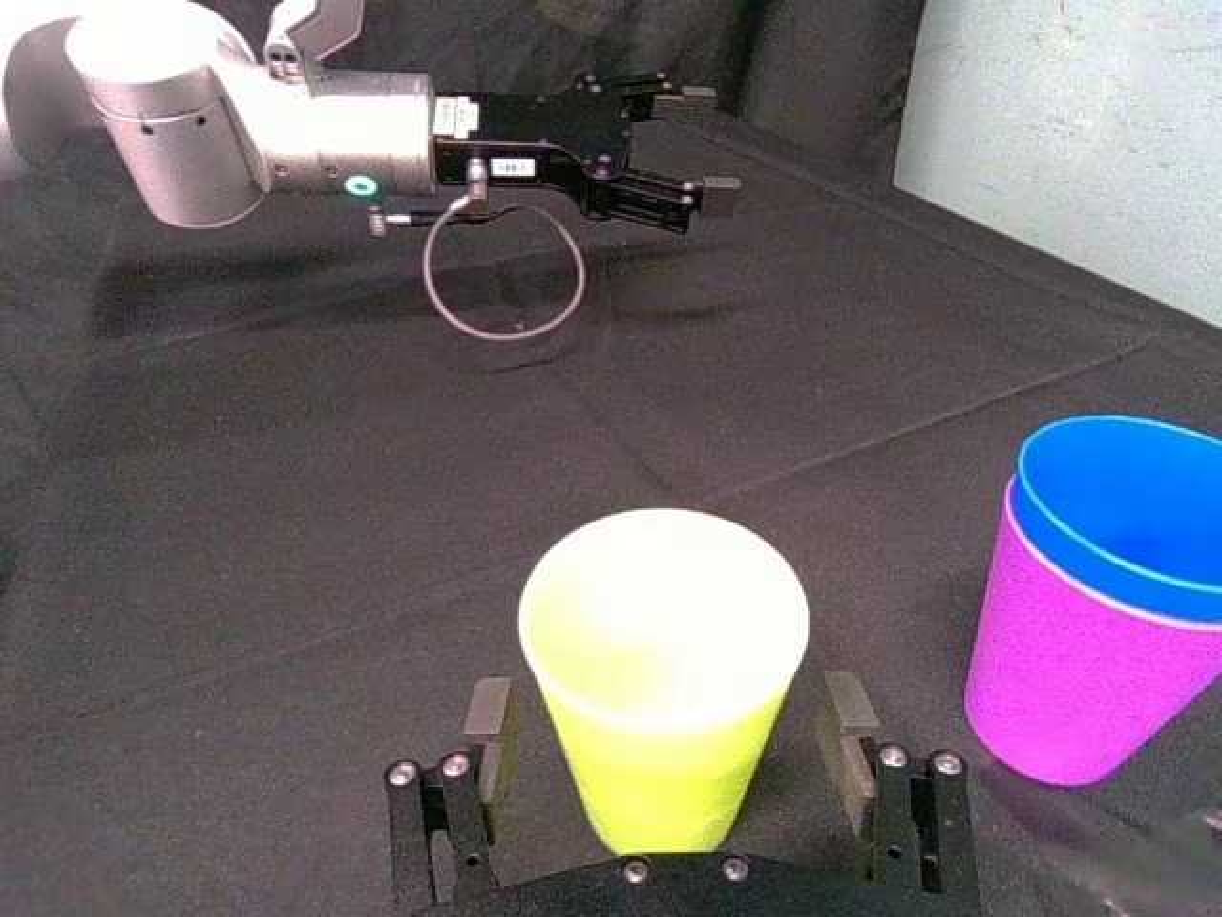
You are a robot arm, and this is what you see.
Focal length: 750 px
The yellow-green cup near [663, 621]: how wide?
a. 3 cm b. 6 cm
b
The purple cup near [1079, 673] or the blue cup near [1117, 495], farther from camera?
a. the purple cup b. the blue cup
b
